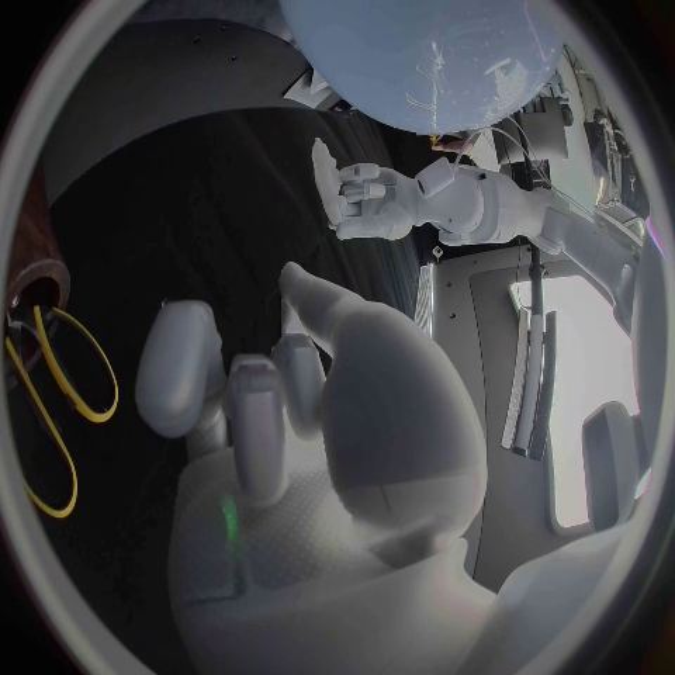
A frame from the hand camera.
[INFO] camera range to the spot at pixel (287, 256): 26 in
